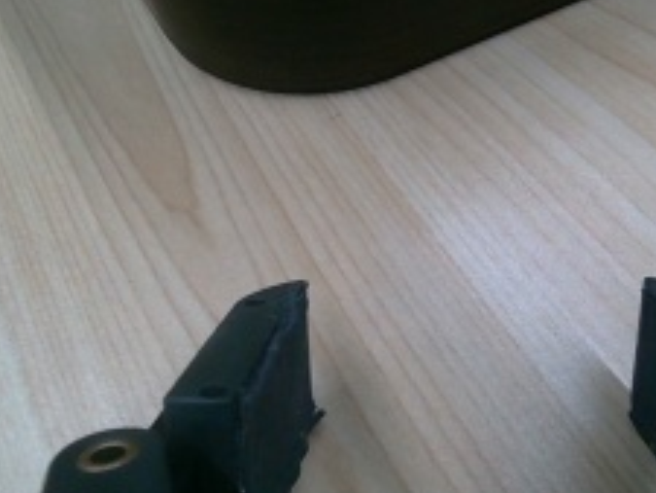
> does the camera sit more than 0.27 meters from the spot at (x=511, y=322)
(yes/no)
No
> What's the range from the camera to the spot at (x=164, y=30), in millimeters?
Approximately 163 millimeters
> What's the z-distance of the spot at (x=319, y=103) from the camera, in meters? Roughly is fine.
Approximately 0.15 meters
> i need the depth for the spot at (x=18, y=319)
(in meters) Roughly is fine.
Approximately 0.13 meters
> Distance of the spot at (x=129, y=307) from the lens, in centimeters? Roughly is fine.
Approximately 12 centimeters
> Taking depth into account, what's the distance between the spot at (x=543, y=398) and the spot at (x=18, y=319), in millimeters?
Approximately 96 millimeters
